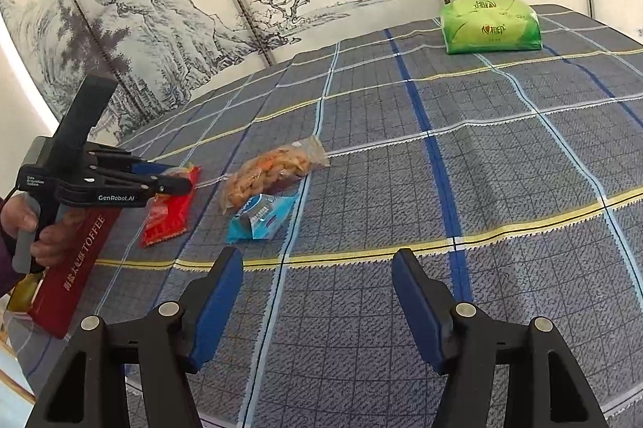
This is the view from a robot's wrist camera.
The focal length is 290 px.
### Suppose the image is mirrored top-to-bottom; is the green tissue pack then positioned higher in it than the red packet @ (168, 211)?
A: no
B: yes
A: no

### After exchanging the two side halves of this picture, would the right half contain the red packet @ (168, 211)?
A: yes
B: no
A: yes

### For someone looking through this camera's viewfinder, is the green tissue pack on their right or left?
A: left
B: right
B: right

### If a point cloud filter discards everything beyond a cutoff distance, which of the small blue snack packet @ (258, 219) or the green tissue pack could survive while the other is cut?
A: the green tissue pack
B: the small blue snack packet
B: the small blue snack packet

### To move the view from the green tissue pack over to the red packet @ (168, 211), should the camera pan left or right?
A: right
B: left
B: left

